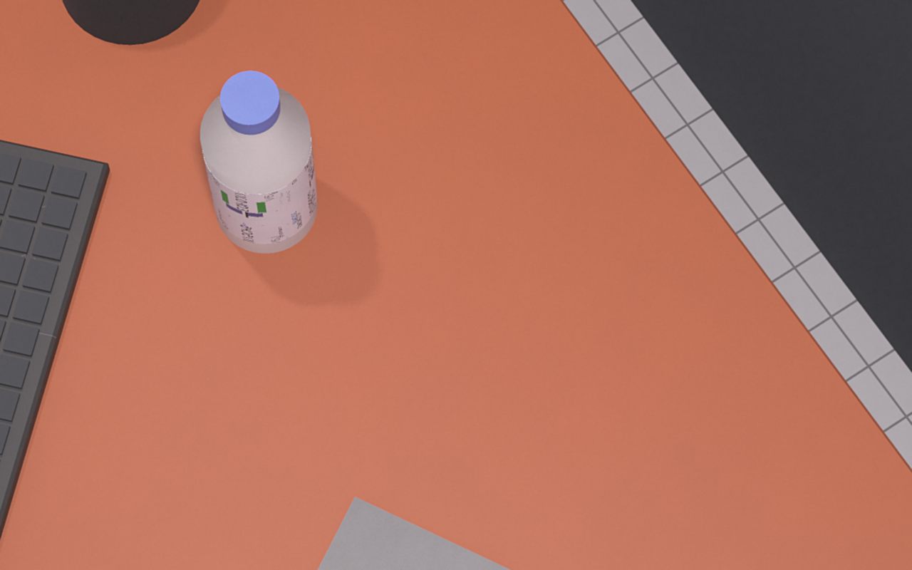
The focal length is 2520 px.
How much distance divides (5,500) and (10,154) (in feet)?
0.657

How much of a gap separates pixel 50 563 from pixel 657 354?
0.349m

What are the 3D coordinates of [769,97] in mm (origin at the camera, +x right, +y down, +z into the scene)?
(247, -147, 1985)

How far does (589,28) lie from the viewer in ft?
7.022

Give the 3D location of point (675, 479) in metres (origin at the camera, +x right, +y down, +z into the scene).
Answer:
(0.119, 0.106, 1.371)

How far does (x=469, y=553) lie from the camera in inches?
53.20

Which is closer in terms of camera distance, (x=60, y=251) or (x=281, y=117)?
(x=281, y=117)

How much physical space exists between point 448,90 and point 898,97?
446 millimetres

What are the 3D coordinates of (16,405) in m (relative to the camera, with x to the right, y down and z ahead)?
(-0.238, 0.065, 1.365)

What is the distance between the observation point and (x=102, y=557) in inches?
53.23

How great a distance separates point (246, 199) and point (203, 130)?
0.044 m

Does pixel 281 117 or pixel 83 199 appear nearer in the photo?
pixel 281 117

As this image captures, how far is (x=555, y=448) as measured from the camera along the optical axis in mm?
1376

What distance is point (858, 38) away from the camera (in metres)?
1.769

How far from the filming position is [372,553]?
135.1cm

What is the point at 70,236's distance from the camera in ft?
4.590

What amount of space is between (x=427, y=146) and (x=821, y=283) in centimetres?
70.8

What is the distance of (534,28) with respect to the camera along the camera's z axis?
146.2 centimetres

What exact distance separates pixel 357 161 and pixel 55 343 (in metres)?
0.199

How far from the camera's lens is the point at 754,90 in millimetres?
2006
